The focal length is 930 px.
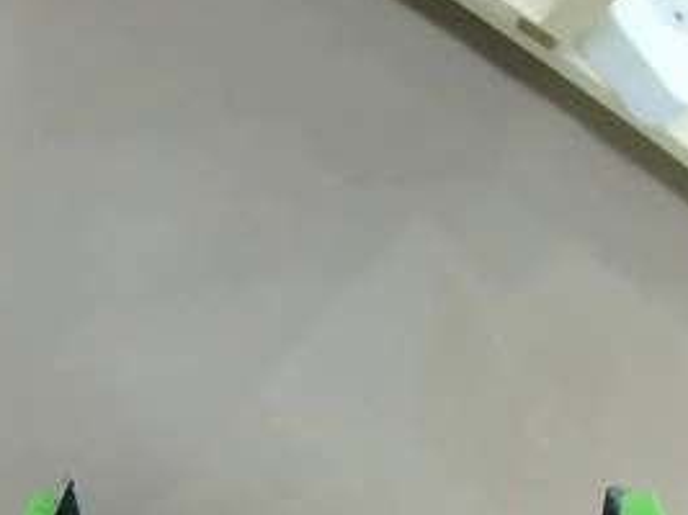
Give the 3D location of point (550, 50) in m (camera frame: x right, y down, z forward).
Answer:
(0.103, -0.103, 0.450)

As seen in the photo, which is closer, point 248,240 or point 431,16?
point 248,240

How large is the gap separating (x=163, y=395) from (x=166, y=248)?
2.88 inches

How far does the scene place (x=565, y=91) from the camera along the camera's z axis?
51.2cm

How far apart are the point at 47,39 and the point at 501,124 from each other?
248mm

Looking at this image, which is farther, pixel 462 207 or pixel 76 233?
pixel 462 207

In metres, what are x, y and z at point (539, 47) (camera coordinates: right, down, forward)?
(0.099, -0.105, 0.455)

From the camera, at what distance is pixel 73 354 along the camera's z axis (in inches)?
17.50

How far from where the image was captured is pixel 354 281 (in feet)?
1.554

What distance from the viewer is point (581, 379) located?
1.591ft

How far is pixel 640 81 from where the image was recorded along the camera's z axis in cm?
43.2

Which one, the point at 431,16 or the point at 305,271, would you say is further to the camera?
the point at 431,16

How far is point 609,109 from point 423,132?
11.3 centimetres

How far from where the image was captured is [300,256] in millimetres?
472

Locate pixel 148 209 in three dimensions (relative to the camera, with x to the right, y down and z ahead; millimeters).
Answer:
(-98, -24, 462)

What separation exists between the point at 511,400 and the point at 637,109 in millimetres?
162

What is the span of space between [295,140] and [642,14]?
0.187 metres

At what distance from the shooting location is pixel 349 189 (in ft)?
1.580

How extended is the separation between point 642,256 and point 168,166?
0.262 meters

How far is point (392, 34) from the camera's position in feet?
1.640

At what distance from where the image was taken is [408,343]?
47.3cm
